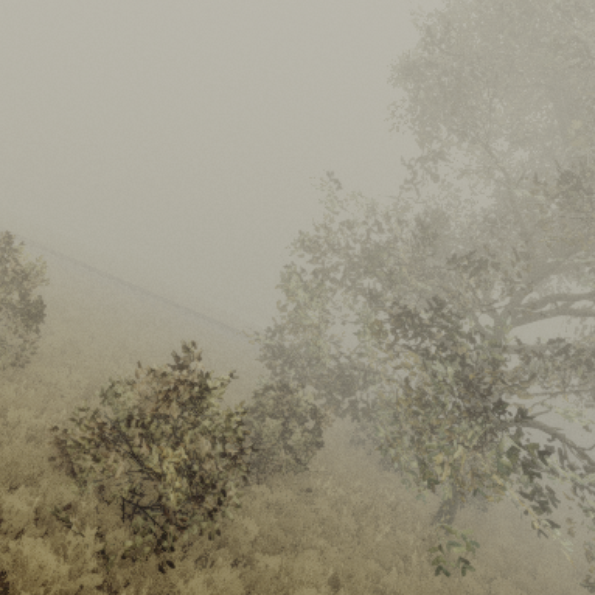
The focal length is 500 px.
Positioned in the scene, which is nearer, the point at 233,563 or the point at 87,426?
the point at 87,426

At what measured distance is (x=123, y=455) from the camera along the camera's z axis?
26.5 feet

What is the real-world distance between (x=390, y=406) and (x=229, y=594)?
7511 millimetres

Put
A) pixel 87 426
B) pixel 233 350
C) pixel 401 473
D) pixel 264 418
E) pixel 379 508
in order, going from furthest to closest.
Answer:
pixel 233 350
pixel 401 473
pixel 379 508
pixel 264 418
pixel 87 426

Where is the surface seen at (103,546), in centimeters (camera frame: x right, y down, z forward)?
(-298, 368, 801)

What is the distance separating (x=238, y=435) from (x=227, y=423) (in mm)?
579

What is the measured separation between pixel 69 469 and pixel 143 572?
87.8 inches

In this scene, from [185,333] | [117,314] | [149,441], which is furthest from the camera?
[185,333]

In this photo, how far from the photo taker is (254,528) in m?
10.4

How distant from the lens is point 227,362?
2751 centimetres

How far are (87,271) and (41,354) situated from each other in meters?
22.1

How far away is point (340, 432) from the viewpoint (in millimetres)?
22603

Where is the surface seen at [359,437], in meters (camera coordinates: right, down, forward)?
(2.55, 5.80, 22.93)

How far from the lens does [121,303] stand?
29187 millimetres

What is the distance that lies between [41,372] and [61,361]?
2.70 meters

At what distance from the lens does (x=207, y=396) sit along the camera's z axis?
27.5 feet

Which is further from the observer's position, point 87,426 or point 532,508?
point 532,508

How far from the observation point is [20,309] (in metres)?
11.4

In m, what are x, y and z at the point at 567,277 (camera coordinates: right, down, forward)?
(9.97, -0.92, 19.45)

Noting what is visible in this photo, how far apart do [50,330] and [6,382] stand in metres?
7.29

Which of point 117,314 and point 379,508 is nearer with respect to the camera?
point 379,508

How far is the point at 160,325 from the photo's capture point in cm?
2765
